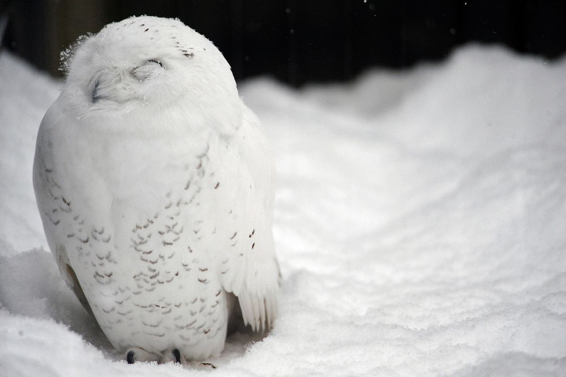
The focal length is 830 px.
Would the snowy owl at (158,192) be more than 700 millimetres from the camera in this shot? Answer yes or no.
Yes.
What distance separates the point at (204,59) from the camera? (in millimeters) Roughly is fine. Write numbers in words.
One thousand seventy-eight millimetres.
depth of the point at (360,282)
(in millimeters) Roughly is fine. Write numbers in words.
One thousand four hundred sixty-six millimetres.
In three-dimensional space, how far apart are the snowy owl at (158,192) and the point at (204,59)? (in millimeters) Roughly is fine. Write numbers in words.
One hundred eighty-one millimetres.
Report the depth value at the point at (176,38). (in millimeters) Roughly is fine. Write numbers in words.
One thousand sixty-one millimetres.
